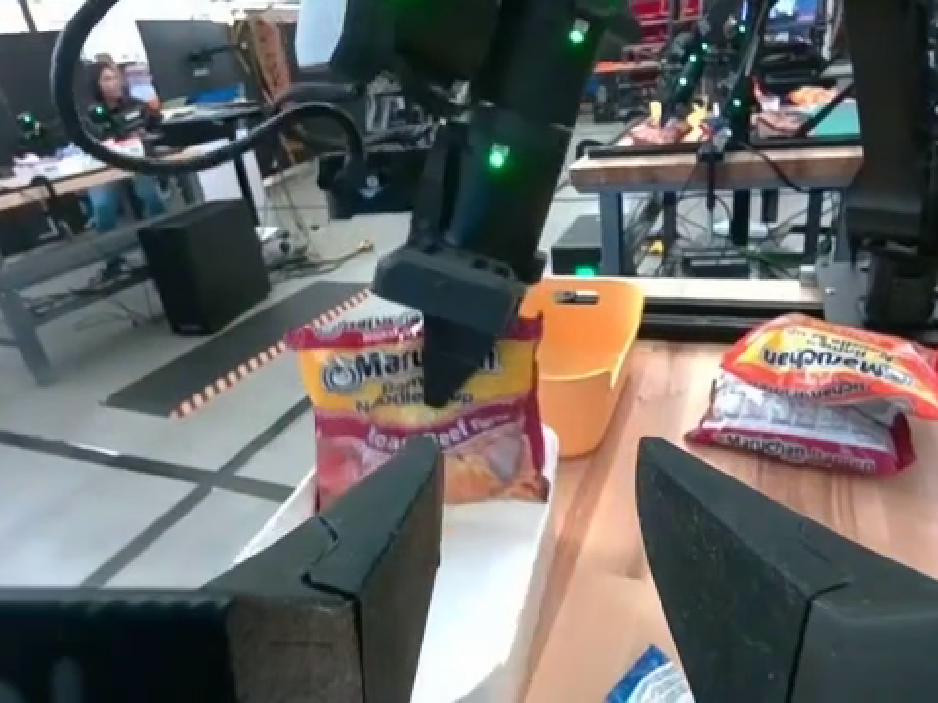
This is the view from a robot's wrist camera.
What sideways direction in this view does the white-maroon Maruchan packet @ (852, 438) need to be moved for it to be in line with the gripper?
left

What's the sideways direction that gets the gripper clear of the orange-red crinkly plastic noodle packet @ (819, 362)?
left

i'm wondering: would 0.1 metres forward leave the fingertips short of the white-maroon Maruchan packet @ (852, 438)?
yep

Would 0.61 metres of travel straight ahead put the fingertips further forward than the orange-red crinkly plastic noodle packet @ (819, 362)?
yep

